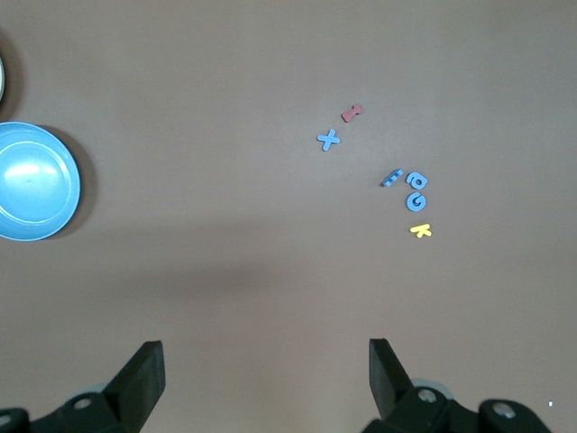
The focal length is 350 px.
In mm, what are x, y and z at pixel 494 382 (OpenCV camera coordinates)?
(386, 312, 653)

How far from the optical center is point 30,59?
1.899 feet

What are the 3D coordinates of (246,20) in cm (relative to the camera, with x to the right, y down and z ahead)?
(-7.3, -32.7, 57.3)

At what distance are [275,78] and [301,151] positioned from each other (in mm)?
128

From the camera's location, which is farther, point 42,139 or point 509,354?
point 509,354

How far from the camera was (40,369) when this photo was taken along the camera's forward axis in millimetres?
647

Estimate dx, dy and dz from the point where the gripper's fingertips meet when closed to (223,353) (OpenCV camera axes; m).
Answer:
(-0.114, 0.191, 0.480)

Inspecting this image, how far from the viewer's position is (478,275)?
0.63m

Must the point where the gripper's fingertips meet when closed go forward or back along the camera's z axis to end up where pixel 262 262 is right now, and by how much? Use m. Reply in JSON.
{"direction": "forward", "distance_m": 0.459}

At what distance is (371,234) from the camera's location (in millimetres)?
618

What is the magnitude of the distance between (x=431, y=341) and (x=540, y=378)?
0.22m

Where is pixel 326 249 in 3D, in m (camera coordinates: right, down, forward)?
(0.064, 0.056, 0.620)

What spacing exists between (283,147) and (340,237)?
186 mm

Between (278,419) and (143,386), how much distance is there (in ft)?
2.04

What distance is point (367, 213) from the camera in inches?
24.13

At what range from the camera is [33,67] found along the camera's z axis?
580 mm

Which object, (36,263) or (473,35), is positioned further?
(36,263)

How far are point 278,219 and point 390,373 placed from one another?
1.642ft

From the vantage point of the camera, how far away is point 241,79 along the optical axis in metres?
0.58

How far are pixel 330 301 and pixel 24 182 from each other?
0.57 metres

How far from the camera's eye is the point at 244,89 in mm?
587

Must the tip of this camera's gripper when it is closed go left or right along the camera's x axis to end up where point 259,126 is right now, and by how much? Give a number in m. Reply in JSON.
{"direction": "left", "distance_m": 0.043}

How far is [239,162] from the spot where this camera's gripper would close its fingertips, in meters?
0.47

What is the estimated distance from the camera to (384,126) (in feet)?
1.95
